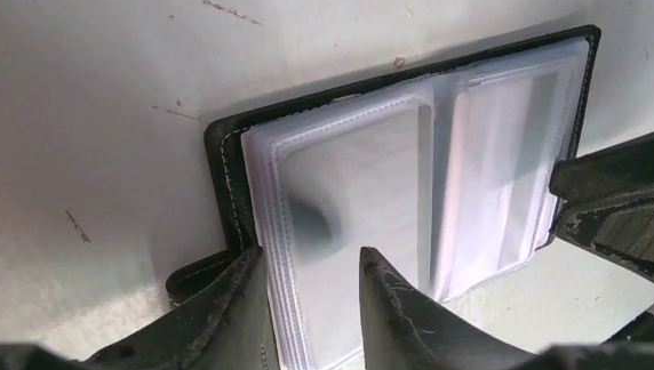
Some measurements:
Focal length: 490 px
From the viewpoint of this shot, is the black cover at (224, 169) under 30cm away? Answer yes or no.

Yes

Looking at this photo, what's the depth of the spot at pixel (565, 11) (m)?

0.188m

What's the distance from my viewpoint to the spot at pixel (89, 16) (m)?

0.108m

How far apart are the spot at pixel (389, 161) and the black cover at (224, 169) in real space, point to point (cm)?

5.3cm

